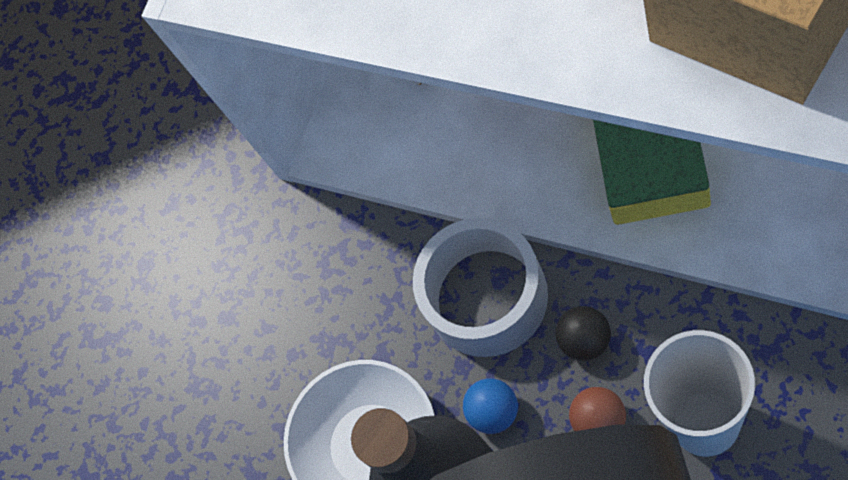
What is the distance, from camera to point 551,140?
1.009 meters

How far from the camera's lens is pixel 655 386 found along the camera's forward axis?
0.843 metres

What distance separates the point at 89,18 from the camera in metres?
1.172

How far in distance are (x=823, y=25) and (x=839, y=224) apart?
0.310 meters

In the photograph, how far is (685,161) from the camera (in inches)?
36.73

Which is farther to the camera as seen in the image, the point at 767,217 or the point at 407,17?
the point at 767,217

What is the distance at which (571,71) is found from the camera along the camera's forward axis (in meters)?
0.743

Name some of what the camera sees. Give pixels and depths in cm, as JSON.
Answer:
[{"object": "ball", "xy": [490, 406], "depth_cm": 91.6}]

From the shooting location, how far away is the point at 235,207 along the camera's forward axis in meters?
1.067

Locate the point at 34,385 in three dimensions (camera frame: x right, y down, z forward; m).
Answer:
(-0.316, 0.118, 1.052)

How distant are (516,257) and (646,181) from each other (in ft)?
0.390

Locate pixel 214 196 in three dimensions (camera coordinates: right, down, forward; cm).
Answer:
(-17.4, -3.6, 107.6)

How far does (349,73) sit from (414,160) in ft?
0.333

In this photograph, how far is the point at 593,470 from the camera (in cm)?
41.3

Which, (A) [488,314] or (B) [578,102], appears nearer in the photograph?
(B) [578,102]

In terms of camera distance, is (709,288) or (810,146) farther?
(709,288)

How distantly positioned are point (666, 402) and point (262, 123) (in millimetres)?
367

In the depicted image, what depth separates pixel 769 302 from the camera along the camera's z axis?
93.5cm
